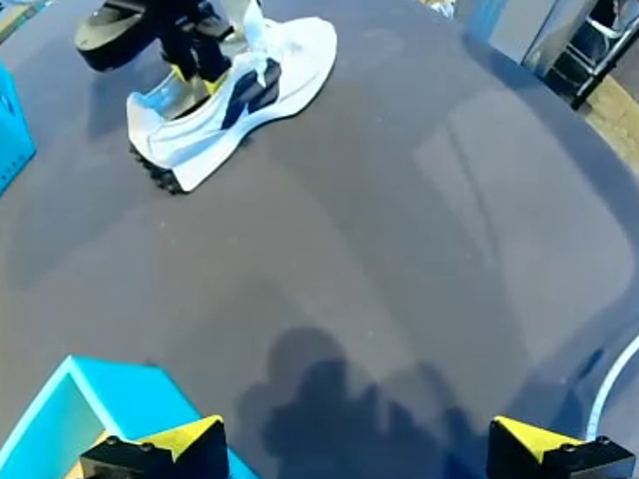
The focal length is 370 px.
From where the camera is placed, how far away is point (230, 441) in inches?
11.74

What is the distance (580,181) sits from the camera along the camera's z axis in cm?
39.6

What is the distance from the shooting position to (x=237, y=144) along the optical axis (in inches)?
15.95

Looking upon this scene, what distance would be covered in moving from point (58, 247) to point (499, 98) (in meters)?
0.61

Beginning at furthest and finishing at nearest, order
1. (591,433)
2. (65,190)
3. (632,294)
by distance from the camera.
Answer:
1. (65,190)
2. (632,294)
3. (591,433)

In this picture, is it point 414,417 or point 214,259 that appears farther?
point 214,259

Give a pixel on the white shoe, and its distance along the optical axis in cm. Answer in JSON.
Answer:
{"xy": [250, 84], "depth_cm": 36.0}

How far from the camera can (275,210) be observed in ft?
1.25

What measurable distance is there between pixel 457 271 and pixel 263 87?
28.4cm

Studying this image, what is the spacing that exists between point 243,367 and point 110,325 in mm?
159

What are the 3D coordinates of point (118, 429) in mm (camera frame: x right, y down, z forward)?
(-126, 109, 177)

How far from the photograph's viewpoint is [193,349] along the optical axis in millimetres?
331

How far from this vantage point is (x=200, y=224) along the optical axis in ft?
1.25

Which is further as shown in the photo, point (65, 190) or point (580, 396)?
point (65, 190)

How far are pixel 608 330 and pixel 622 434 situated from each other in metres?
0.13

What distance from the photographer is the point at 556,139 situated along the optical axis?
420 millimetres

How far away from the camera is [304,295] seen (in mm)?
349

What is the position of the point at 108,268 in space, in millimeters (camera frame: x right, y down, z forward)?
(-239, 25, 365)
